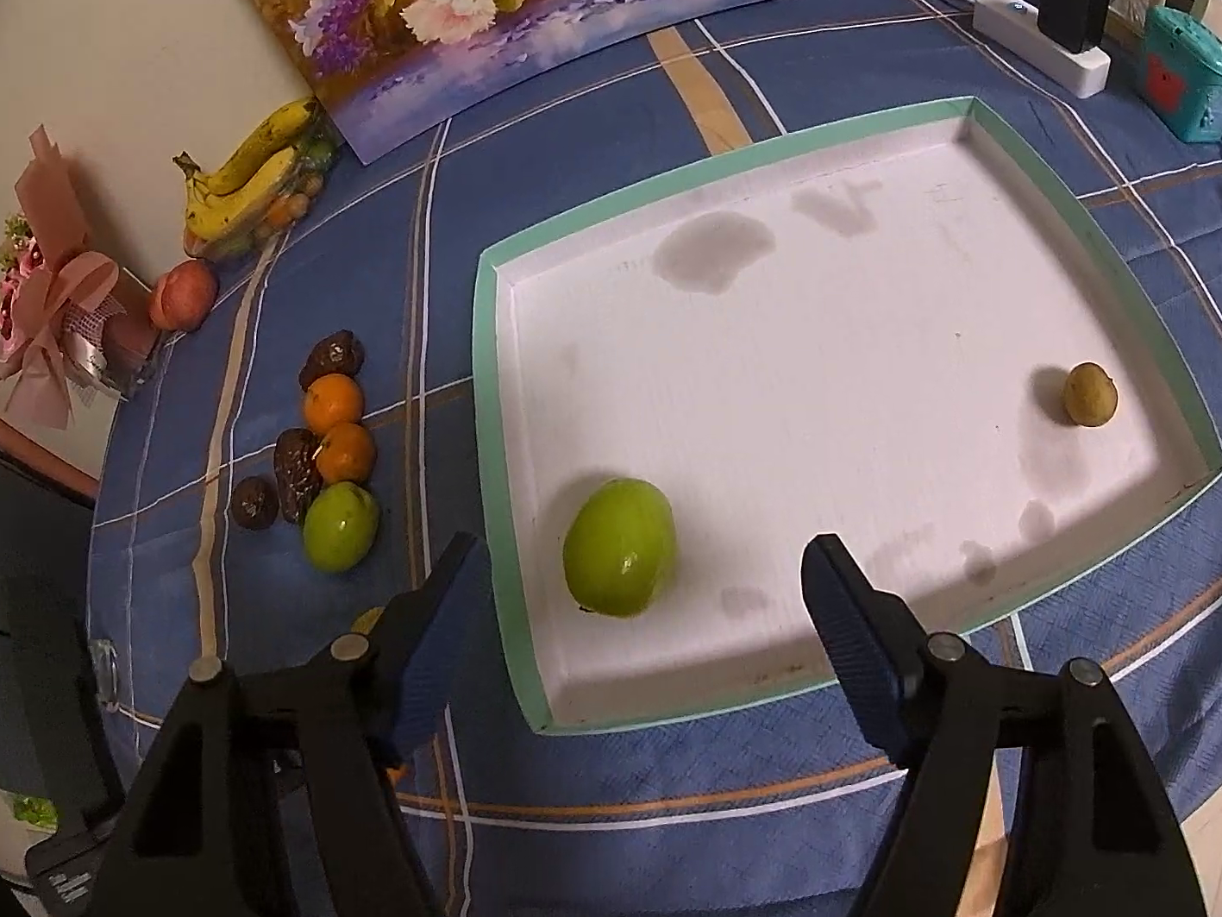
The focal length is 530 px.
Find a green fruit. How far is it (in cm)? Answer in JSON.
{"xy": [623, 541], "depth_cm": 17.4}
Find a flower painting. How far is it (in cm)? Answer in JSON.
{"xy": [445, 11], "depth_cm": 33.5}
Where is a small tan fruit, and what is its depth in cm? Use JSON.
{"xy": [1087, 397], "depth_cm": 15.1}
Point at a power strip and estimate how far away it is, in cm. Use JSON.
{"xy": [1005, 19], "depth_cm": 24.8}
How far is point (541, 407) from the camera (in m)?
0.25
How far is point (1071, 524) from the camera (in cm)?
15.3
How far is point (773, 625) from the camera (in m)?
0.18
